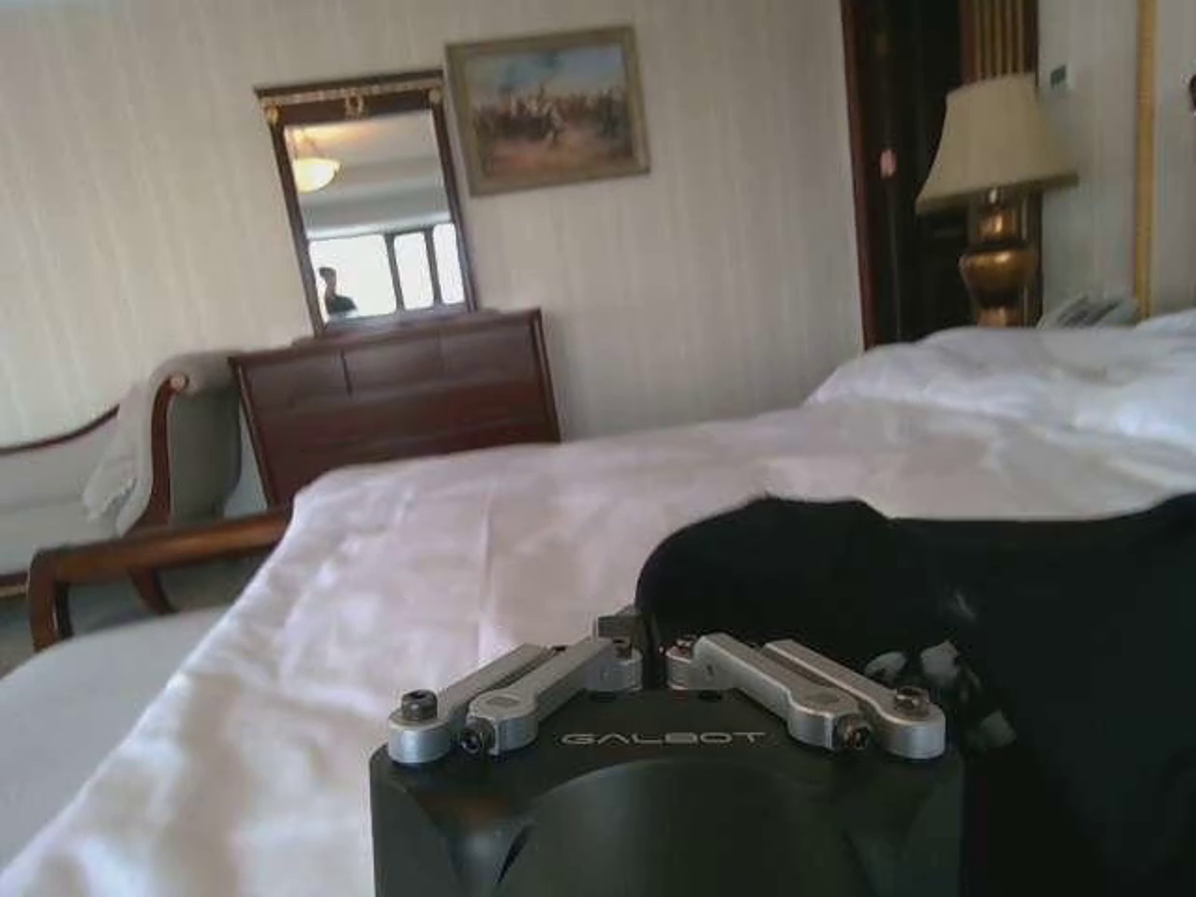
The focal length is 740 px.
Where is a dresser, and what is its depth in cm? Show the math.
Pixel: (458, 384)
Edge pixels: (251, 431), (549, 366)
Size in the image = sqrt((549 - 251)**2 + (431 - 366)**2) = 305 px
True size ~ 112.7 cm
Depth = focal length * true size / size in the image = 740 * 112.7 / 305 = 273.4 cm
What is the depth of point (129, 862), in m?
0.399
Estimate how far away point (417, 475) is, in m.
1.219
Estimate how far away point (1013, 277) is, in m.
2.154
